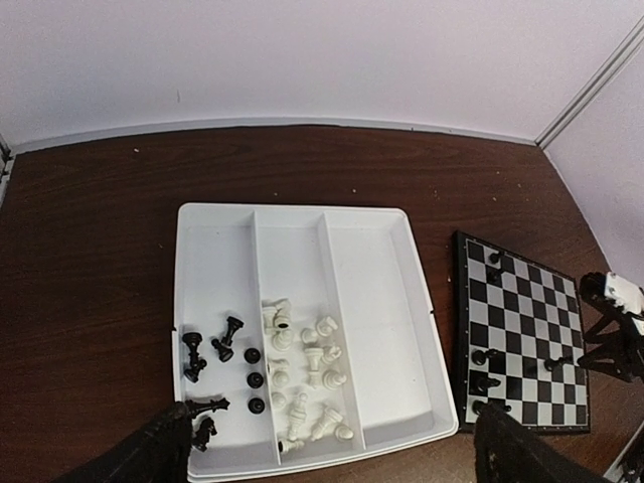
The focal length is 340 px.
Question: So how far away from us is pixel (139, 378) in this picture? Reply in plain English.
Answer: Depth: 27.7cm.

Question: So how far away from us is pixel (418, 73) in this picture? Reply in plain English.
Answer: Depth: 51.2cm.

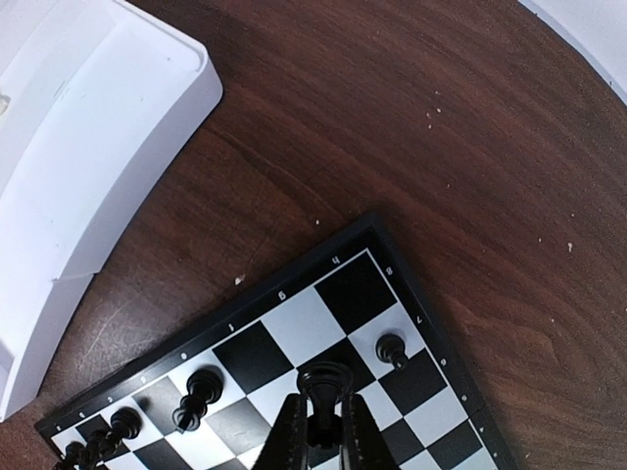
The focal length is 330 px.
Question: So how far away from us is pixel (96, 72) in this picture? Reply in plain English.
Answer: Depth: 16.5cm.

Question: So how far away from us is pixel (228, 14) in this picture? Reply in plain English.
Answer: Depth: 17.5cm.

